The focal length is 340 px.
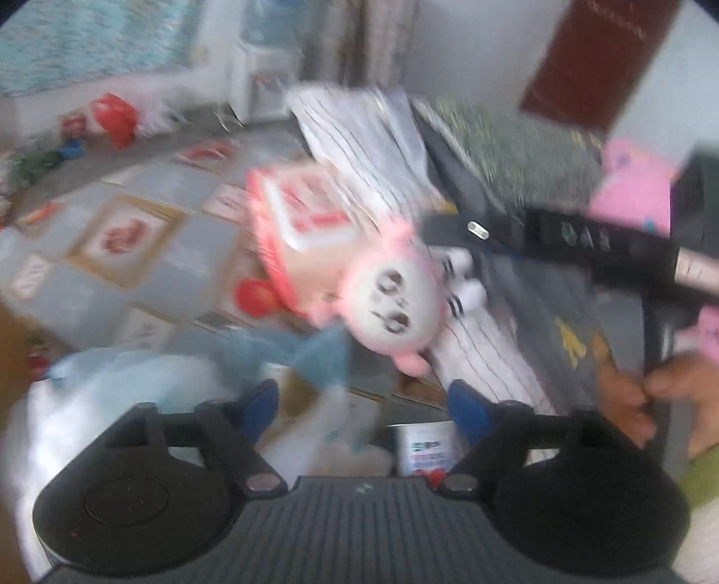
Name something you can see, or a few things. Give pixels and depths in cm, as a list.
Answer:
- blue cloth (287, 351): 27.3 cm
- pink tissue pack (299, 224): 32.7 cm
- white plastic bag (104, 404): 13.9 cm
- small printed can (422, 444): 23.8 cm

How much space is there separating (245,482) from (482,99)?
2670 millimetres

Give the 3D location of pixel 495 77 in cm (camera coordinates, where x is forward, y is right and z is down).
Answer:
(188.5, 95.3, -163.3)

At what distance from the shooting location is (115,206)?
0.35 metres

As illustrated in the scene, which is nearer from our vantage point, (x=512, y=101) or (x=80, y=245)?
(x=80, y=245)

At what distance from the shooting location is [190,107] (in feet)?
4.30

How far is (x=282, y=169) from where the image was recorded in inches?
14.35

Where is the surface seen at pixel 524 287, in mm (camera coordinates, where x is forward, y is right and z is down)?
(343, 179, -19)

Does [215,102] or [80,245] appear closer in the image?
[80,245]

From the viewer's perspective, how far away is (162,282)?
1.032 feet

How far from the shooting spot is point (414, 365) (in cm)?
30.3

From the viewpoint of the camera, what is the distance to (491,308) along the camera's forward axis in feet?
1.04

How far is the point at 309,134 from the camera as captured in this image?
41.6 cm

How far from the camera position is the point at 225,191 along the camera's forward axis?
40.1 cm

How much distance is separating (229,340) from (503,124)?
0.59m

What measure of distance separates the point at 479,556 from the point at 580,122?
2797 mm

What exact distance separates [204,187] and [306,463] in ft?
1.23
